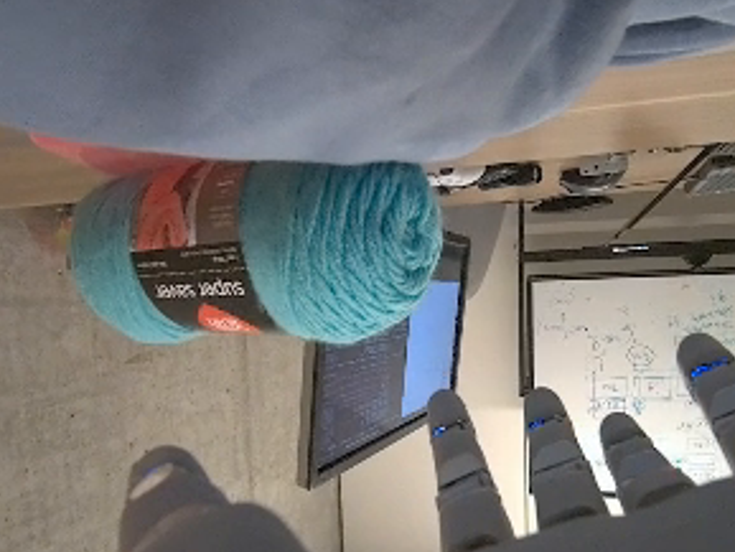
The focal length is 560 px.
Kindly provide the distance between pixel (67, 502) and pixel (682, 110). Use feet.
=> 4.3 feet.
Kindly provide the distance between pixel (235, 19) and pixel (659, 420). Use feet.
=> 7.1 feet.
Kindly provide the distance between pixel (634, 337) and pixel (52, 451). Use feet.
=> 5.9 feet.
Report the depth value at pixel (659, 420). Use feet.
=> 6.3 feet.
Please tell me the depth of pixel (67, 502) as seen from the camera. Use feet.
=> 4.0 feet.
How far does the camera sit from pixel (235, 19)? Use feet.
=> 0.4 feet.
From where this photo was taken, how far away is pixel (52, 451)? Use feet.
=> 4.0 feet.
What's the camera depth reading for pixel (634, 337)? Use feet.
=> 6.4 feet.
